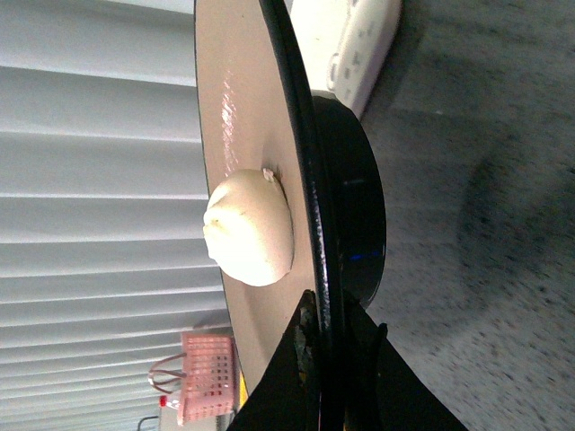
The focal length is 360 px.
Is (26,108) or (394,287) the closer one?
(394,287)

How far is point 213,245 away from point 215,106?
10.9cm

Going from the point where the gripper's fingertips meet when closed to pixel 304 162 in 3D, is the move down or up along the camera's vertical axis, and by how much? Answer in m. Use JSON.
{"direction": "up", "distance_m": 0.033}

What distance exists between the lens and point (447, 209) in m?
0.182

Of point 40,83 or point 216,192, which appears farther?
point 40,83

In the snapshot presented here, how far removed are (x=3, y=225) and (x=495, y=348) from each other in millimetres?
867

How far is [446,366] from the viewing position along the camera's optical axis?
0.179m

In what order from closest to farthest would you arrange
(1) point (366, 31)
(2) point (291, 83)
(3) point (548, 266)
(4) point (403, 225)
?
1. (2) point (291, 83)
2. (3) point (548, 266)
3. (4) point (403, 225)
4. (1) point (366, 31)

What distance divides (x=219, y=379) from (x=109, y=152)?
79.9 centimetres

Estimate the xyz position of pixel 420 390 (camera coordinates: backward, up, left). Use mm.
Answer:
(-64, -31, -24)

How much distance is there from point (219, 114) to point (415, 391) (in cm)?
19.9

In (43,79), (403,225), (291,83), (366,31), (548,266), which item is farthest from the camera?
(43,79)

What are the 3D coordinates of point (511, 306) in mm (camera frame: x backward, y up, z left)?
(-143, -35, -90)

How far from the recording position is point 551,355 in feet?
0.414

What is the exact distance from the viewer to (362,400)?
0.219ft

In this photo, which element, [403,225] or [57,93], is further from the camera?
[57,93]

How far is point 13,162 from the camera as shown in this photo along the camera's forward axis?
62.4 centimetres

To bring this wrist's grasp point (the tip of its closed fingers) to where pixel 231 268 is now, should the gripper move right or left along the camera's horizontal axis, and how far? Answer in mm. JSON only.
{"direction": "left", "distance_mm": 33}

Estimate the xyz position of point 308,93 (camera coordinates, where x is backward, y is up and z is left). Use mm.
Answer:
(-68, 24, -4)

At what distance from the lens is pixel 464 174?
171 mm

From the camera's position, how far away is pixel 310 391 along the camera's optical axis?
6.3 centimetres

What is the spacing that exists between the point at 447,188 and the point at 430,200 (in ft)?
0.047

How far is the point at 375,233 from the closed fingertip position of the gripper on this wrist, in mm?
35

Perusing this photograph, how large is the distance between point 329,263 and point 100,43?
0.549 metres

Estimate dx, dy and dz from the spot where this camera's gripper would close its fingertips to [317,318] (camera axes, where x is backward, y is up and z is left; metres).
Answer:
(0.021, 0.001, 0.001)

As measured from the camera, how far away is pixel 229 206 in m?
0.151

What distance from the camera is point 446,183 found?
0.183 m
